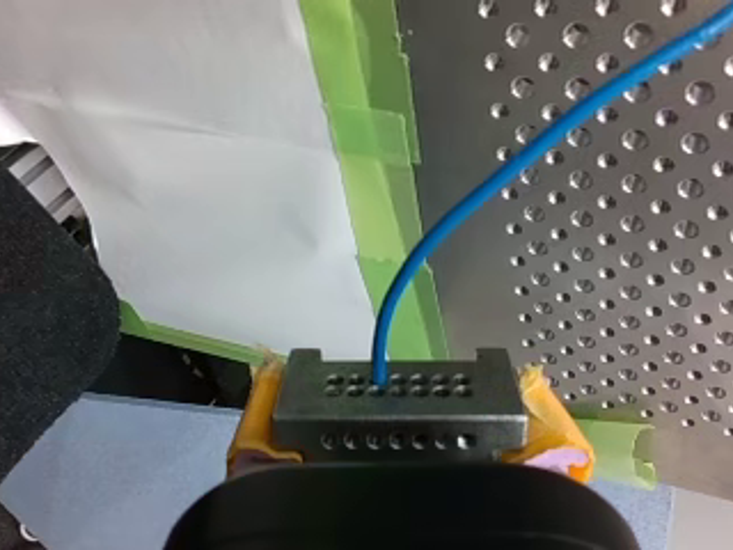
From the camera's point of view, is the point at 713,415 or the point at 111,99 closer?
the point at 713,415

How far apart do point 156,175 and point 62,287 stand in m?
0.163

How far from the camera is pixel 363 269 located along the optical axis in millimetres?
378

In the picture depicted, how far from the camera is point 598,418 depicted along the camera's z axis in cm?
38.1

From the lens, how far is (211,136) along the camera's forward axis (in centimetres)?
36.8

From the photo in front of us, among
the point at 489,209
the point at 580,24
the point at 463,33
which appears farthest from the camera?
the point at 489,209

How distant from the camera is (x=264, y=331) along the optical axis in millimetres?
489

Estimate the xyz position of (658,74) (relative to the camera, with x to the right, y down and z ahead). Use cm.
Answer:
(9.7, -6.7, 23.0)

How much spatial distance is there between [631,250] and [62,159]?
0.379 m

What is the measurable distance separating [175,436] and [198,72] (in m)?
0.309

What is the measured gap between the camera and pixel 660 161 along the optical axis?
0.842ft

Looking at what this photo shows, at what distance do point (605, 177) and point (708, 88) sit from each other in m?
0.050

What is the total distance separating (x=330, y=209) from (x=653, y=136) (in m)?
0.164

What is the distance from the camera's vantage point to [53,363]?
528 millimetres

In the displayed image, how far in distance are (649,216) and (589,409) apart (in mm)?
145

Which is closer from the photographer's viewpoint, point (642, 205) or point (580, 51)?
point (580, 51)

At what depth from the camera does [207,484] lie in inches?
22.22

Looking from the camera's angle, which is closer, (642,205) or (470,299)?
(642,205)

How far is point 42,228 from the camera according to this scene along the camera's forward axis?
0.521 m

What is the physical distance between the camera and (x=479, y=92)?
0.873 ft

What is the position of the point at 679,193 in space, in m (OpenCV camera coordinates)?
(0.118, -0.031, 0.259)

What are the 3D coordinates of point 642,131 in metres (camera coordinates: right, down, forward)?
(0.099, -0.051, 0.247)

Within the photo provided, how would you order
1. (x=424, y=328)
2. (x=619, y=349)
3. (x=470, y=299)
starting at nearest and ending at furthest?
(x=619, y=349) → (x=470, y=299) → (x=424, y=328)
